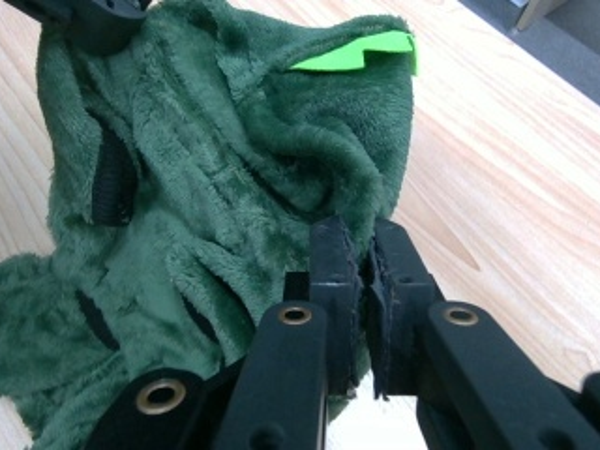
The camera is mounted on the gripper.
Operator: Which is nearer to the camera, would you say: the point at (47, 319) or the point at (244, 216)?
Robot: the point at (244, 216)
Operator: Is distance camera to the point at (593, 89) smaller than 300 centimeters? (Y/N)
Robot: Y
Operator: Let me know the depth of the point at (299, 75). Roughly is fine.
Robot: 12 centimeters
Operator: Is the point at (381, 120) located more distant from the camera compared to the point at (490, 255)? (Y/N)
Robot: N
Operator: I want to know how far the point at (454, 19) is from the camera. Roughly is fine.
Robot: 35 centimeters
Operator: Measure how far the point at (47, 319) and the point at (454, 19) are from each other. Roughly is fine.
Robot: 37 centimeters
